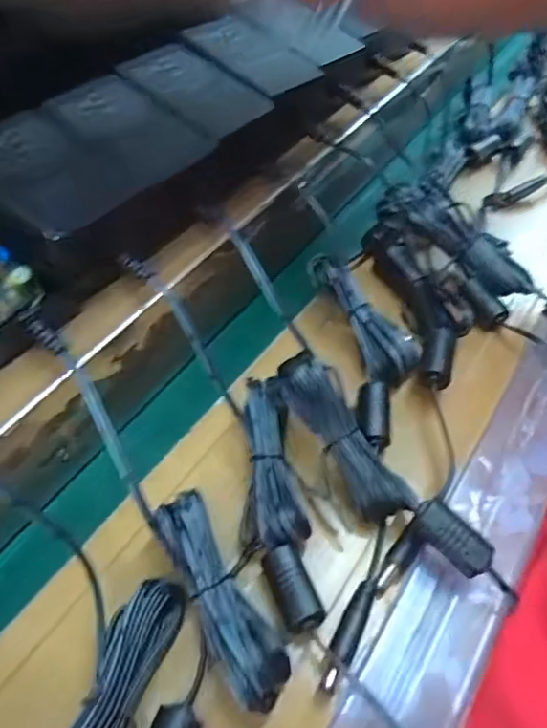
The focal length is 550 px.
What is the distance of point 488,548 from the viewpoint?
0.618 ft

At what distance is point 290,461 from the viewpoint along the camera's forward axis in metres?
0.224

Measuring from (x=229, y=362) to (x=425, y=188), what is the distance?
15.0 centimetres

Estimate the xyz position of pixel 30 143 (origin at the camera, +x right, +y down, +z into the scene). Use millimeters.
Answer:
(-94, -85, 213)

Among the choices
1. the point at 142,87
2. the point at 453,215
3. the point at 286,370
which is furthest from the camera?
the point at 453,215

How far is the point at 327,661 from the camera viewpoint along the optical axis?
0.177 meters

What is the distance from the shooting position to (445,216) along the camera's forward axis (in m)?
0.284

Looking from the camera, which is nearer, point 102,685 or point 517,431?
point 102,685

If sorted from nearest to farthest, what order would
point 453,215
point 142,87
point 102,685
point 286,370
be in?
point 102,685, point 286,370, point 142,87, point 453,215

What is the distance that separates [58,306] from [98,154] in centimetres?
6.4

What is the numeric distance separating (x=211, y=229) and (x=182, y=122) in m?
0.048

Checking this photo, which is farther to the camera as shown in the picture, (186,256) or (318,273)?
(318,273)

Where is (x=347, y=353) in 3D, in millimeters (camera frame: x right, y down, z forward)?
(38, -6, 279)

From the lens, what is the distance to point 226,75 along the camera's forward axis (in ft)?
0.869

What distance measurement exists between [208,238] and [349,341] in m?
0.090

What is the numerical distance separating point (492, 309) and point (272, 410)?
12.9cm

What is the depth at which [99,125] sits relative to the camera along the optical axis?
9.01 inches

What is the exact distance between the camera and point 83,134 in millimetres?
224

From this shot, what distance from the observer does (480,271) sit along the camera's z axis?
28.4cm

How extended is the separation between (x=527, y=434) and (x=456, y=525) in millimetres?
67

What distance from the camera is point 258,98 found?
25.8cm

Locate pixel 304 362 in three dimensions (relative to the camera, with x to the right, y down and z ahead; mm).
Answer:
(13, -1, 223)

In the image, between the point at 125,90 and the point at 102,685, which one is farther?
the point at 125,90
